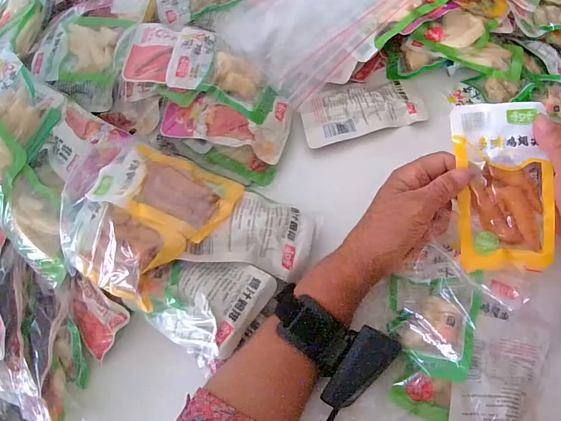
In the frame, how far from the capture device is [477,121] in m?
0.267

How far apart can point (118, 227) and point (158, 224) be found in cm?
3.7

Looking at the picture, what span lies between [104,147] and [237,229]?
16.8cm

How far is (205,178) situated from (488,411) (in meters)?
0.308

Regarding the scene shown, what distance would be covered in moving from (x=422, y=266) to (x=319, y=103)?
22.6 cm

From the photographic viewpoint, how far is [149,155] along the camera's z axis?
341mm

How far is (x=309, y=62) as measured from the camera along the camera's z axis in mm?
398

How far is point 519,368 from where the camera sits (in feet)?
0.791

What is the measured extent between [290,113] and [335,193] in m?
0.104

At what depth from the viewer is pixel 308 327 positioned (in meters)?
0.268

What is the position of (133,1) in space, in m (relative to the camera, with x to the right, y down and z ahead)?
(-0.203, -0.245, 0.393)

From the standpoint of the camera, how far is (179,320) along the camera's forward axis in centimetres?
31.6

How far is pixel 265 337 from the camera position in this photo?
0.270 m

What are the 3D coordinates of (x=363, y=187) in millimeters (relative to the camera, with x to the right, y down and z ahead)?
(85, -23, 380)

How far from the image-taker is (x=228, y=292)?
29.4 centimetres

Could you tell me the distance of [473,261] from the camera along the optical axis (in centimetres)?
28.6

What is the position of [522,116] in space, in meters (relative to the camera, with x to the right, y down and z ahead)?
(0.187, -0.078, 0.248)

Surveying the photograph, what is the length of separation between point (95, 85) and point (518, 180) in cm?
44.7
